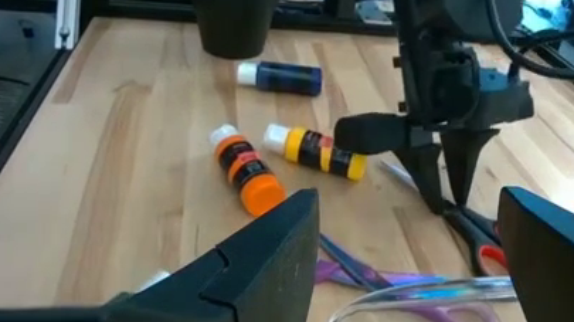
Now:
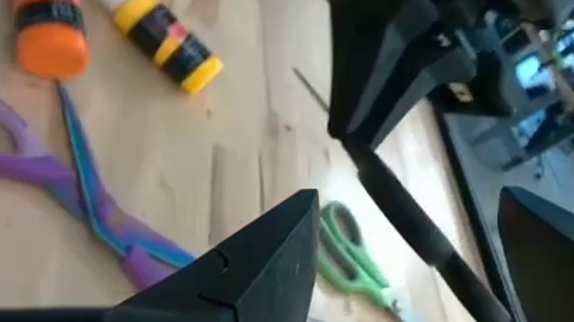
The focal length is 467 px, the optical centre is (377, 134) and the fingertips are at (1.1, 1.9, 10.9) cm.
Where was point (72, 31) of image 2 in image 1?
[265, 176]
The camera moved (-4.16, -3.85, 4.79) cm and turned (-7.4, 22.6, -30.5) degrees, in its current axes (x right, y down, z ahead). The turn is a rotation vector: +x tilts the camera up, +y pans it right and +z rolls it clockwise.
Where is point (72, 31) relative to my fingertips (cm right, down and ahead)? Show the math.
Match in image 1: (265, 176)
Lens distortion: small
Without the rotation = (265, 176) rotated by (7.4, -22.6, 30.5) degrees = (55, -11)
Shift in y = -11 - 31 = -42 px
Pixels from centre = -11 - 134 = -145 px
Depth = (focal length * move down - pixels from centre * move ahead) / shift = (467 * (-3.85) - (-145) * 4.79) / (-42) = (-1797.95 - (-694.55)) / (-42) = -1103.4 / (-42) = 26.3 cm
Right of the camera ~ -17.4 cm
Down from the camera ~ -5.8 cm
From the fingertips = (right, down, depth) - fingertips = (-17.4, -5.8, 26.3) - (1.1, 1.9, 10.9) = (-18.5, -7.7, 15.4) cm
Would closing now pinch that exact spot? no
